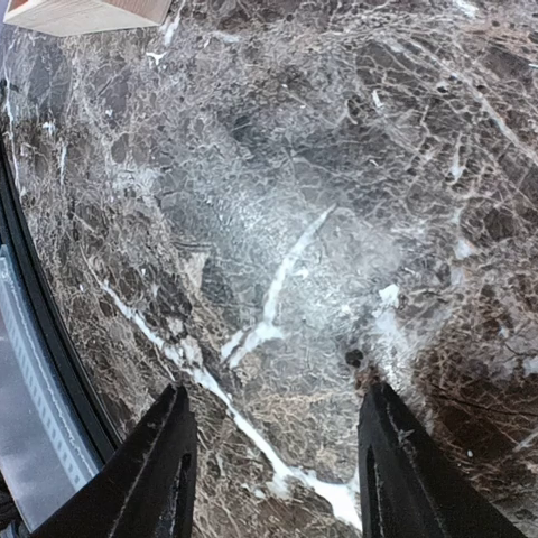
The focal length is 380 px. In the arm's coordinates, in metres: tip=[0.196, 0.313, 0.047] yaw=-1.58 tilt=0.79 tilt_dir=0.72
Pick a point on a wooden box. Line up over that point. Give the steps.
Wooden box: at (57, 17)
Where the gripper would land: (352, 363)
Gap right in the picture: about -0.151 m
Gap up in the picture: about 0.170 m
Picture right, in the arm's axes = (cos(yaw), sin(yaw)) = (cos(-1.58), sin(-1.58)) = (-0.009, -1.000)
Picture up, in the arm's axes = (-sin(yaw), cos(yaw)) = (1.000, -0.009)
Move = gap right * picture right + gap up * picture up = -0.151 * (-0.009, -1.000) + 0.170 * (1.000, -0.009) = (0.171, 0.149) m
Goal = tip + move = (0.196, 0.313) + (0.171, 0.149) = (0.367, 0.462) m
Distance to move = sqrt(0.171^2 + 0.149^2) = 0.227 m
Lined up before moving (within 0.02 m)? 0.227 >= 0.02, so no
